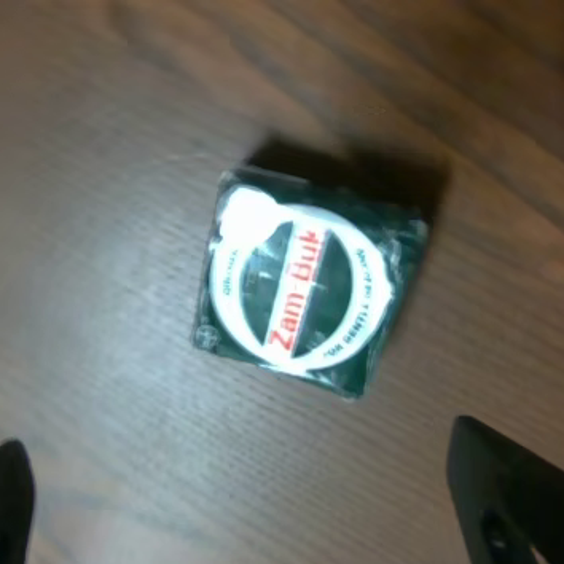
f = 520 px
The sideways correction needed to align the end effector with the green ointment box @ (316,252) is 0.027 m right.
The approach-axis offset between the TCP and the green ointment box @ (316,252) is 0.072 m.
